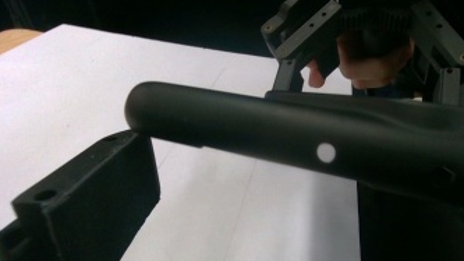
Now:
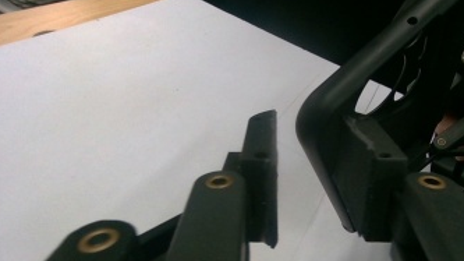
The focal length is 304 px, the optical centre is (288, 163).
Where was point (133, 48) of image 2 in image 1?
[6, 96]
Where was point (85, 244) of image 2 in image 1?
on the gripper
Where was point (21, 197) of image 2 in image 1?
out of view
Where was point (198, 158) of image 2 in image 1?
hidden
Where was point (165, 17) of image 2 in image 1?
[41, 55]
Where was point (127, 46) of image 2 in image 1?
out of view
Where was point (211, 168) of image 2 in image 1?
hidden
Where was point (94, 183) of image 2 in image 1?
out of view
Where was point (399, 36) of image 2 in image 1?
moved
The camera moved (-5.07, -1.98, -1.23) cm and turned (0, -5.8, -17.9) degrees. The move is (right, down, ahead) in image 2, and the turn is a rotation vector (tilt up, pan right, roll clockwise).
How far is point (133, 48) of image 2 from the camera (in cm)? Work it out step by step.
Match in image 1: (6, 96)
Lens distortion: small
Corrected for the turn = (6, 96) rotated by (0, 5.8, 17.9) degrees = (89, 29)
Disparity in x = 89 - 133 = -44 px
Pixels from centre = 89 - 288 = -199 px
Depth = (focal length · move right - pixels from centre · move ahead) / disparity = (304 · (-5.07) - (-199) · (-1.23)) / (-44) = (-1541.28 - 244.77) / (-44) = -1786.05 / (-44) = 40.6 cm
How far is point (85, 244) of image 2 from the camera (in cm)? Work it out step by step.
Match in image 1: it moves with the camera, so can't triangulate
Depth by eye ≈ 6.0 cm
